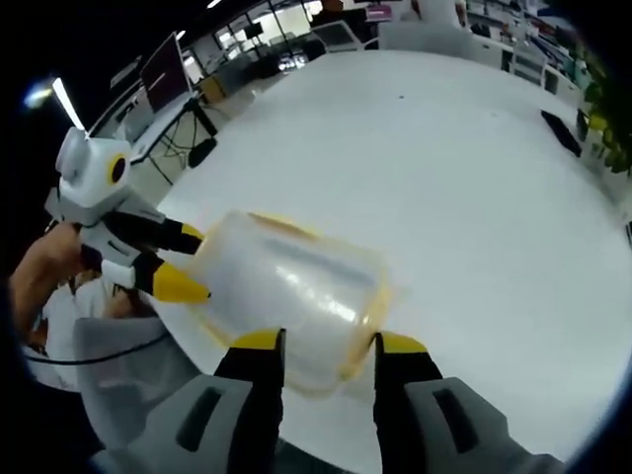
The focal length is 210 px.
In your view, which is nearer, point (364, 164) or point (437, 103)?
point (364, 164)

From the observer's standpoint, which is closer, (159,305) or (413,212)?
(413,212)

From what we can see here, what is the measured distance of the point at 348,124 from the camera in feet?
1.087

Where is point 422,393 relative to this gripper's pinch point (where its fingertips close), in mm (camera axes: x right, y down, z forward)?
(20, -7, -80)

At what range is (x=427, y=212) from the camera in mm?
214

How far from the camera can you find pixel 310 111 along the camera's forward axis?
39.9cm

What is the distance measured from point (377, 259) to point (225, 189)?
0.290 m

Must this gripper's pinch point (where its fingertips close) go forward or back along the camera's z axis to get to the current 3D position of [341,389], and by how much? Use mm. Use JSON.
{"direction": "forward", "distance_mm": 28}

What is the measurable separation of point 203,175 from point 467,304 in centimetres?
51.9

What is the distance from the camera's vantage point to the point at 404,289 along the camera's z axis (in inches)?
7.28

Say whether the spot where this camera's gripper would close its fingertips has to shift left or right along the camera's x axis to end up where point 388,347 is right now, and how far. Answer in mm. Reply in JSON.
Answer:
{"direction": "right", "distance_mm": 19}

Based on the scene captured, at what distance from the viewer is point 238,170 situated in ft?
1.175

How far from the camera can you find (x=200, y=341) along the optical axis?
0.215 m

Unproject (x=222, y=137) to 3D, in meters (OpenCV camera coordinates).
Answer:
(-0.280, -0.284, 0.480)

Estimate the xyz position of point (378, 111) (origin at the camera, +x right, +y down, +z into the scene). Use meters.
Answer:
(0.104, -0.246, 0.334)

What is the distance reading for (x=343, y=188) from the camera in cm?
26.2

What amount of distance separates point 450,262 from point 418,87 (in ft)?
1.424

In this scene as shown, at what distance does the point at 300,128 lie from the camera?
1.203 ft

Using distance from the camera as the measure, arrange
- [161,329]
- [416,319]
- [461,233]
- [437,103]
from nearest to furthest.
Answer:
[416,319] < [461,233] < [161,329] < [437,103]

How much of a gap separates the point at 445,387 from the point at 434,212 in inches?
7.90

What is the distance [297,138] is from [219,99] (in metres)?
4.824

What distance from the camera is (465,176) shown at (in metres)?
0.220

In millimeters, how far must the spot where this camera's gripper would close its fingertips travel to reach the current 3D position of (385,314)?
70

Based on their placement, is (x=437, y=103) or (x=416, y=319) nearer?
(x=416, y=319)

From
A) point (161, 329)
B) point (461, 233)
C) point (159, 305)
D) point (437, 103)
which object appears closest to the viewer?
point (461, 233)

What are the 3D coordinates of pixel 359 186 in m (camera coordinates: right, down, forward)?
(0.045, -0.069, 0.256)

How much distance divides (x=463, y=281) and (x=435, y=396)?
160 mm
